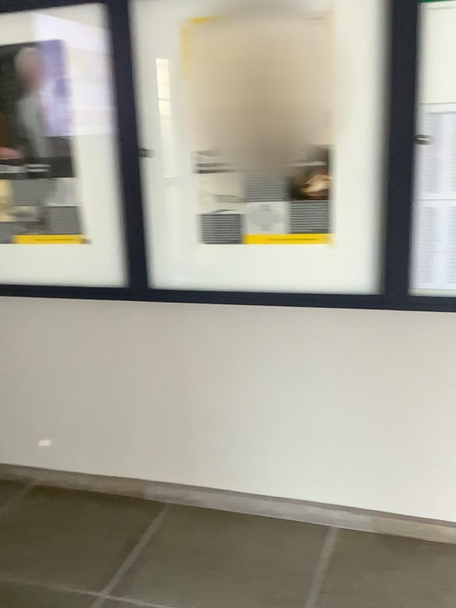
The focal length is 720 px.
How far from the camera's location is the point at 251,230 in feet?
8.78

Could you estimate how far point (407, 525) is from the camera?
8.96 feet

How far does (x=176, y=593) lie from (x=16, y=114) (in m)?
1.90

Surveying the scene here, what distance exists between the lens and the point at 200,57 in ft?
8.48

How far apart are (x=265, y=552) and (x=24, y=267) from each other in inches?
60.2

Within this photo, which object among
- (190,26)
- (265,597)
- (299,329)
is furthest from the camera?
(299,329)

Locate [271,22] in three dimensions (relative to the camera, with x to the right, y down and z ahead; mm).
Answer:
(146, -938, 2468)

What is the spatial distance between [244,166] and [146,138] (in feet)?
1.25

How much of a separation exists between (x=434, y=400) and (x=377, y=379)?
0.70 feet

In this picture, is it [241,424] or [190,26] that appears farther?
[241,424]

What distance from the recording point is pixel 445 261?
249 centimetres

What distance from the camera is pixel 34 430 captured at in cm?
321

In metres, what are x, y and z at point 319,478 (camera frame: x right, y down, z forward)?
(0.36, 0.69, 2.85)

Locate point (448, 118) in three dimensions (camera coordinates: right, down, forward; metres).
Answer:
(0.70, -0.59, 2.37)

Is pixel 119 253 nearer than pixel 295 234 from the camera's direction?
No

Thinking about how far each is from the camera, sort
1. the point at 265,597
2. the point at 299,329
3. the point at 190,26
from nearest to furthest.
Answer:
the point at 265,597 → the point at 190,26 → the point at 299,329

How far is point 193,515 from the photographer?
2900mm

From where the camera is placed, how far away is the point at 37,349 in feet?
10.2

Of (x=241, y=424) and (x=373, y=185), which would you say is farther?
(x=241, y=424)

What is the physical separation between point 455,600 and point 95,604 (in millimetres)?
1175

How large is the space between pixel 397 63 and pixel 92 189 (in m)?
1.22

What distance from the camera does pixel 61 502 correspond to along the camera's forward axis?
9.92 feet

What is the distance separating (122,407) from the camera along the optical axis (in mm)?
3040
